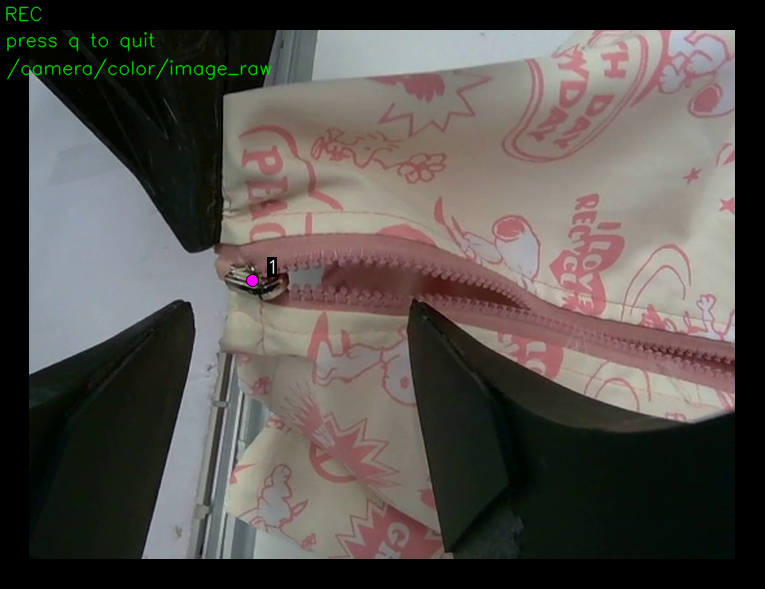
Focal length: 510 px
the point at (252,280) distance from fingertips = 1.7 centimeters
